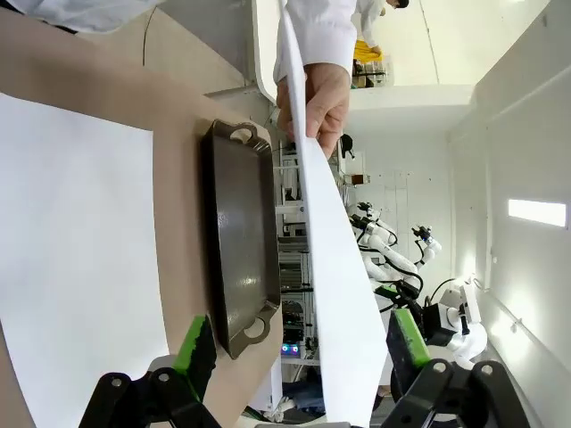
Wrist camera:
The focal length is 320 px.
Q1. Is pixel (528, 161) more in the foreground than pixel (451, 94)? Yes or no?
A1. yes

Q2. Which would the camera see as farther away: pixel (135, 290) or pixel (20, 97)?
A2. pixel (135, 290)

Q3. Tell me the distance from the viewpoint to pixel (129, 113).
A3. 12.5in

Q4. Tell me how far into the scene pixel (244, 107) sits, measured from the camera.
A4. 120.0in

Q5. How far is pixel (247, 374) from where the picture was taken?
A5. 24.0in

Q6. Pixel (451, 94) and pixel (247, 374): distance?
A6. 161.2in

